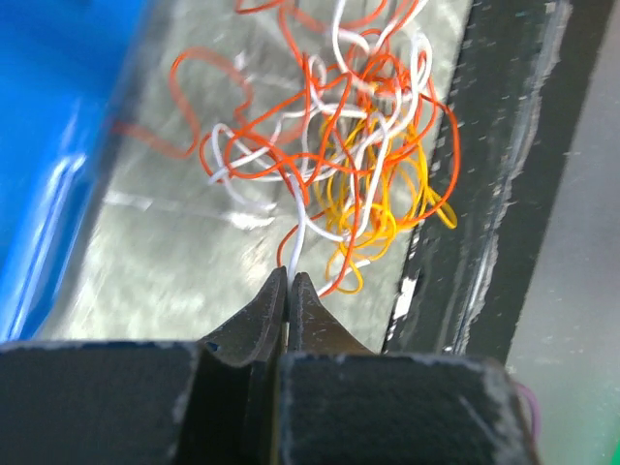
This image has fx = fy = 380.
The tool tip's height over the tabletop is 3.3 inches.
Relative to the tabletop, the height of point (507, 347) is 0.0 inches.
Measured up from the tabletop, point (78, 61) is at 2.8 inches.
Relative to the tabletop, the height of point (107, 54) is 2.4 inches.
